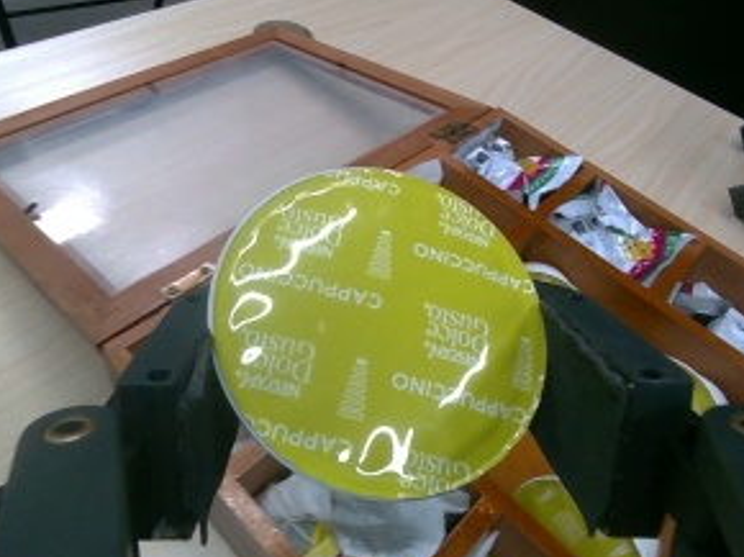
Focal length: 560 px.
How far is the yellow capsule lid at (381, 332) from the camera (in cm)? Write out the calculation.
True size ≈ 5.4 cm
Edges: (214, 332), (542, 332)
Size in the image = 542 − 214 = 328 px
Distance from the camera = focal length × true size ÷ size in the image = 560 × 5.4 ÷ 328 = 9.2 cm
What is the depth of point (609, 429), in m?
0.07
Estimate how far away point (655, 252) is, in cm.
27.9
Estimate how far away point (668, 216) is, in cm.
28.6
